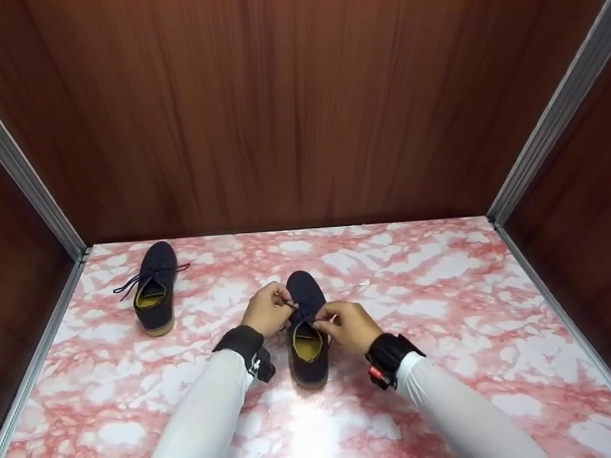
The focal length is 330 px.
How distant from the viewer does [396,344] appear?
22.07 inches

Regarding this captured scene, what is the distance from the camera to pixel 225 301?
2.546 feet

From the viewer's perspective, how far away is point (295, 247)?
90.3cm

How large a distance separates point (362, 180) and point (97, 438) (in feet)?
2.597

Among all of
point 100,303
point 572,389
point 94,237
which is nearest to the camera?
point 572,389

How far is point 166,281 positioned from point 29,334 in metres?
0.368

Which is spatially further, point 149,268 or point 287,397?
point 149,268

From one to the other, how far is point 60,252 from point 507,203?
4.034ft

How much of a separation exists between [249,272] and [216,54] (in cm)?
49.0

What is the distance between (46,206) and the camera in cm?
75.9

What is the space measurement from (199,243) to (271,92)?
1.468ft

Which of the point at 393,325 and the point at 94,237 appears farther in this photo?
the point at 94,237

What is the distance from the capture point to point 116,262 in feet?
2.775

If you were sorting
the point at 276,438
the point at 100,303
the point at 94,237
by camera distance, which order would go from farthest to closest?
the point at 94,237 → the point at 100,303 → the point at 276,438

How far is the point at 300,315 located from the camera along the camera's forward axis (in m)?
0.657

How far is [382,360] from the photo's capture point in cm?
54.7

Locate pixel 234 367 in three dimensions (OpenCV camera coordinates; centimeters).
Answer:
(-10.6, 20.8, 49.3)

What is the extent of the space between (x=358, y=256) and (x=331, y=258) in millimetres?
69

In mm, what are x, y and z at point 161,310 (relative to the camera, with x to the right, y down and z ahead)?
(-311, 175, 689)

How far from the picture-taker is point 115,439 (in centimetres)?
56.3

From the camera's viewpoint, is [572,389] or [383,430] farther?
[572,389]

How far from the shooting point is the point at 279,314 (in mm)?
597

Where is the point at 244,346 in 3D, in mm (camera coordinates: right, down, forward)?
(-98, 189, 527)
